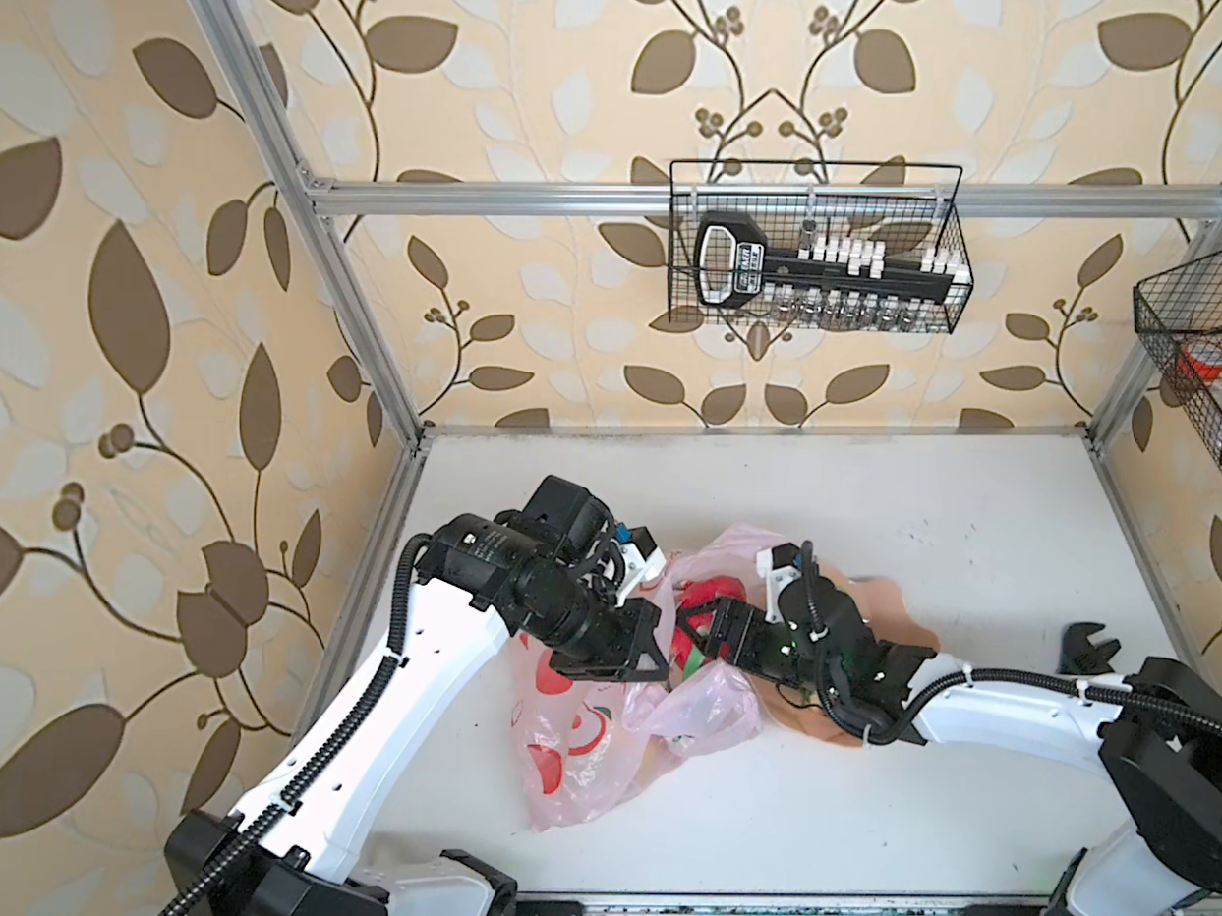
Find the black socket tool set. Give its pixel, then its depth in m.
(823, 281), 0.859 m
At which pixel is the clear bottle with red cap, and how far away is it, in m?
(1205, 365), 0.820 m
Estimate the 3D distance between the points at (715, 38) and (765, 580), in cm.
60.5
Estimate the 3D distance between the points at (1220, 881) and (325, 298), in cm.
116.5
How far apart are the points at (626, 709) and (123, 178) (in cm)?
68.5
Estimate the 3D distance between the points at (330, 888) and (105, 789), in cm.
43.1
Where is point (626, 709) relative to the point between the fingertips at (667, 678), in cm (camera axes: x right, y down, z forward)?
-3.6, 2.2, -2.6
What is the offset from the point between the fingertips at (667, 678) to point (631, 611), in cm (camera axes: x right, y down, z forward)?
-2.7, -7.5, -7.0
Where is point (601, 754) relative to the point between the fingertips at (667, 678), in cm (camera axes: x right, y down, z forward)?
-7.1, 8.9, 4.4
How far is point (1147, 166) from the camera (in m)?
0.917
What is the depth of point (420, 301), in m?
1.073
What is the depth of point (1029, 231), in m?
0.980
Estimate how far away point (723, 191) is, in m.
0.921
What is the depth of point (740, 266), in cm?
85.9
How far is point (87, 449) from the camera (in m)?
0.639
